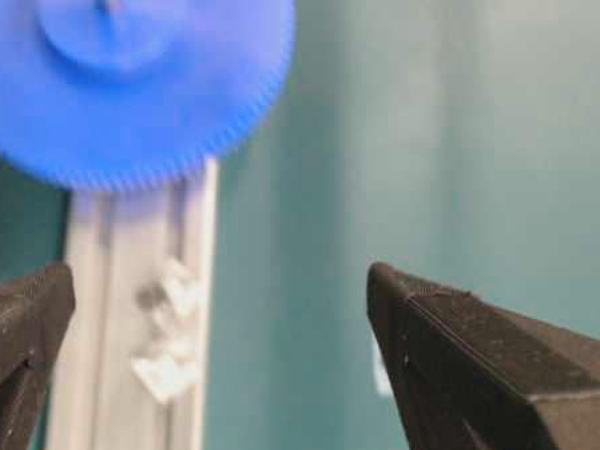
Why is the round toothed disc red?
It isn't red; it's blue.

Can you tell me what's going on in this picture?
Two dark gripper fingers reach in from the sides over a blurry teal surface, with a blue toothed wheel at the upper left above a pale grooved metal strip.

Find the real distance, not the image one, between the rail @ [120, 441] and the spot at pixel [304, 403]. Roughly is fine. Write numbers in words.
Three inches

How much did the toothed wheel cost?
I can't tell its price from a photo.

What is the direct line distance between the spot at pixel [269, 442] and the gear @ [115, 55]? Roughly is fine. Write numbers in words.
Seven inches

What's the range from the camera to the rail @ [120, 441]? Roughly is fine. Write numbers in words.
Fourteen inches

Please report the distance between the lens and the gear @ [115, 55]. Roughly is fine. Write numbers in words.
Fourteen inches

